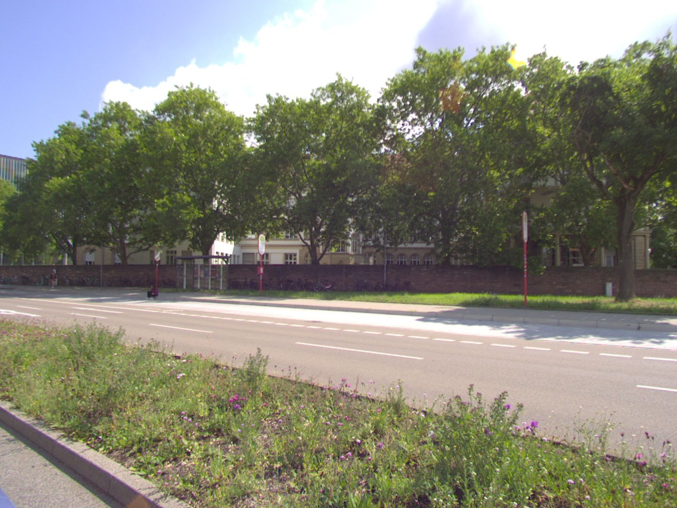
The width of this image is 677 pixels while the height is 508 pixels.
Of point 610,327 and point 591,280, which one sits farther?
point 591,280

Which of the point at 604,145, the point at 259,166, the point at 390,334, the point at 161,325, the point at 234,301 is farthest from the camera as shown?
the point at 259,166

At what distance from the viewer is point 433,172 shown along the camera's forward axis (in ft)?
95.5

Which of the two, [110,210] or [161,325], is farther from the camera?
[110,210]

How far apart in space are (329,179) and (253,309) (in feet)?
47.9

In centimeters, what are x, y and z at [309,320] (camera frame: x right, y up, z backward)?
(-106, -233, -1617)

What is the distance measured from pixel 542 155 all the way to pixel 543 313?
28933 millimetres

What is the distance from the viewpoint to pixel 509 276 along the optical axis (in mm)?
35699

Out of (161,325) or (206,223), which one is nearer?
(161,325)

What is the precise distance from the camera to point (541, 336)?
1155cm

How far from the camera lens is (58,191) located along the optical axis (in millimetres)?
36949

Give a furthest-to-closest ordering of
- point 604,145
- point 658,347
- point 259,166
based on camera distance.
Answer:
point 259,166 → point 604,145 → point 658,347

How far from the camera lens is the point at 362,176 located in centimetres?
3248

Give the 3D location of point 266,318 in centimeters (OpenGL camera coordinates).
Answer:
(-273, -238, -1693)

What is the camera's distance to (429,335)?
11.7 m

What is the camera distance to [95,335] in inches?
402

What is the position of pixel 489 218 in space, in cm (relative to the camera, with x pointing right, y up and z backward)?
(1116, 257, -3334)

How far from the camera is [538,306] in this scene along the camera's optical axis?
54.9ft

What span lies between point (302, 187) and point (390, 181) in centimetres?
1132

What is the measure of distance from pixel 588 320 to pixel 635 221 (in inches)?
326

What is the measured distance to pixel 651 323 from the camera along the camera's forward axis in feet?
40.1

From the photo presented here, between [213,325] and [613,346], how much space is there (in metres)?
10.5

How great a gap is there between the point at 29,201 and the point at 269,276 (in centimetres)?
2862
